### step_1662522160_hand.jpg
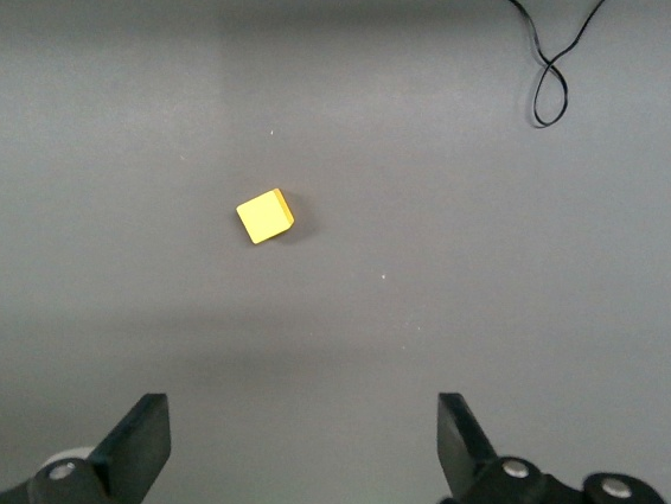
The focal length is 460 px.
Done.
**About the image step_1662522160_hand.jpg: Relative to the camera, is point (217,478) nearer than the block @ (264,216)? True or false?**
False.

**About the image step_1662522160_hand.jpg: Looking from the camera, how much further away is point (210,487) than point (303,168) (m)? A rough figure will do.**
0.09 m.

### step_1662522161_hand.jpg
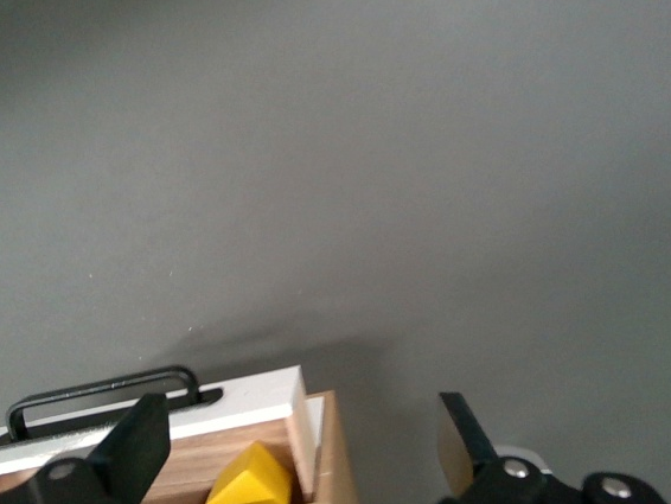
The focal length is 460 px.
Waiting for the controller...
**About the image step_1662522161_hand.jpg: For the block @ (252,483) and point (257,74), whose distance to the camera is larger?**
Point (257,74).

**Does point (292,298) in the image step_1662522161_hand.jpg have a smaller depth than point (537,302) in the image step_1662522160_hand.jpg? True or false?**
True.

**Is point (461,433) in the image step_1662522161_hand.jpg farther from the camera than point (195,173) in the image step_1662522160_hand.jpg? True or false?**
False.

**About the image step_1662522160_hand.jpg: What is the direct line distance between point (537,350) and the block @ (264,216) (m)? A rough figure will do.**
0.41 m.

